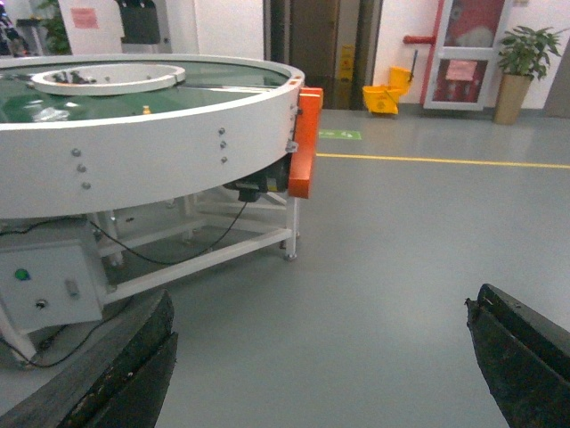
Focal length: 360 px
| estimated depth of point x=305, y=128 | 1400 mm. |
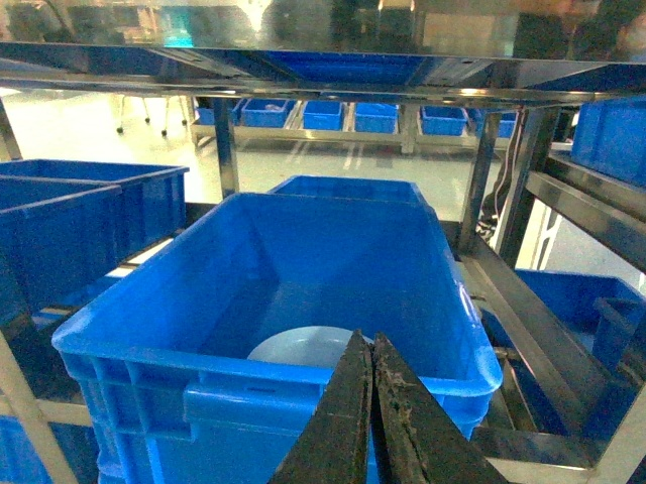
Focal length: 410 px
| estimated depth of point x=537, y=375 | 550 mm. |
